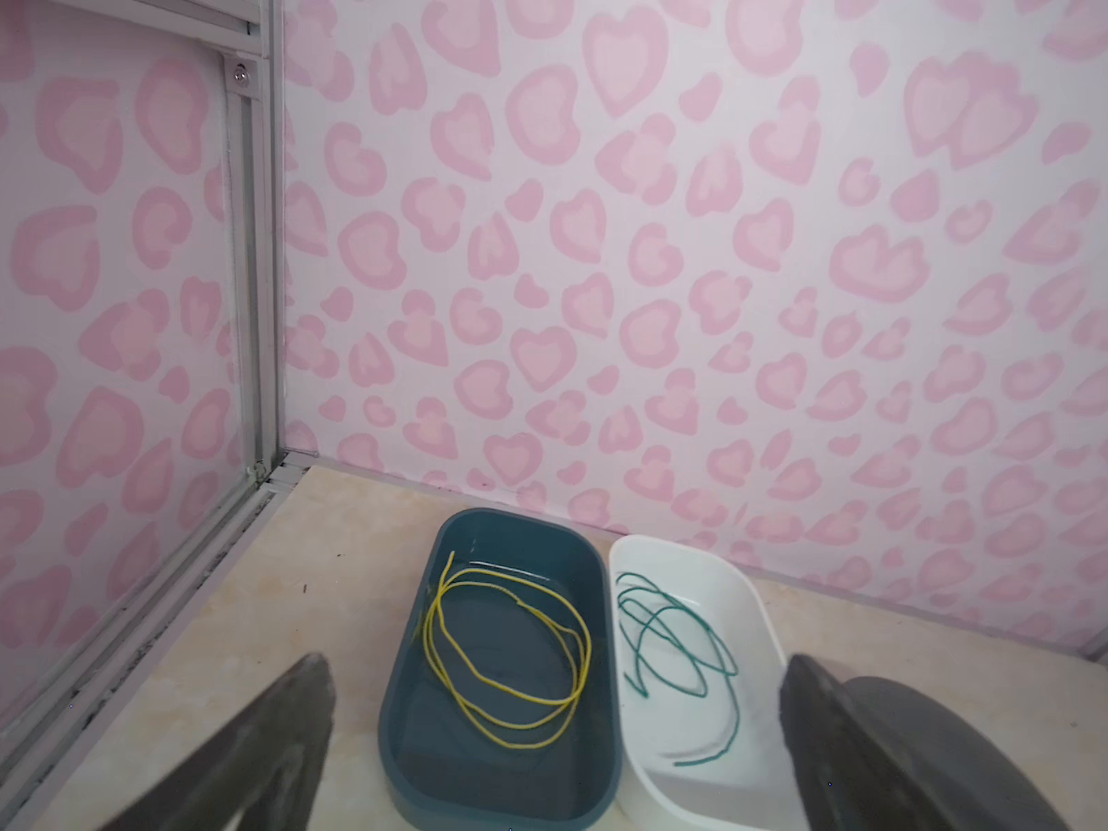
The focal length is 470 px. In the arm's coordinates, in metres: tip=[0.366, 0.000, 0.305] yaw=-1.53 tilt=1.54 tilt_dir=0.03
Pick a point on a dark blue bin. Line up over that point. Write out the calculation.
Dark blue bin: at (460, 783)
Where the gripper would land: below the picture
Gap right in the picture ≈ 0.019 m
Gap up in the picture ≈ 0.115 m
Picture right, in the arm's axes = (cos(yaw), sin(yaw)) = (cos(-1.53), sin(-1.53)) = (0.041, -0.999)
Picture up, in the arm's axes = (-sin(yaw), cos(yaw)) = (0.999, 0.041)
Move = gap right × picture right + gap up × picture up = 0.019 × (0.041, -0.999) + 0.115 × (0.999, 0.041) = (0.116, -0.014) m
New position = tip + move = (0.366, 0.000) + (0.116, -0.014) = (0.482, -0.014) m
Length of the move = √(0.116² + (-0.014)²) = 0.117 m
Lined up already (within 0.02 m)? 0.117 ≥ 0.02, so no
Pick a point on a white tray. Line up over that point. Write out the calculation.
White tray: at (737, 791)
Where the gripper would land: below the picture
Gap right in the picture ≈ 0.241 m
Gap up in the picture ≈ 0.132 m
Picture right, in the arm's axes = (cos(yaw), sin(yaw)) = (cos(-1.53), sin(-1.53)) = (0.041, -0.999)
Picture up, in the arm's axes = (-sin(yaw), cos(yaw)) = (0.999, 0.041)
Move = gap right × picture right + gap up × picture up = 0.241 × (0.041, -0.999) + 0.132 × (0.999, 0.041) = (0.142, -0.235) m
New position = tip + move = (0.366, 0.000) + (0.142, -0.235) = (0.508, -0.235) m
Length of the move = √(0.142² + (-0.235)²) = 0.275 m
Lined up already (within 0.02 m)? 0.275 ≥ 0.02, so no
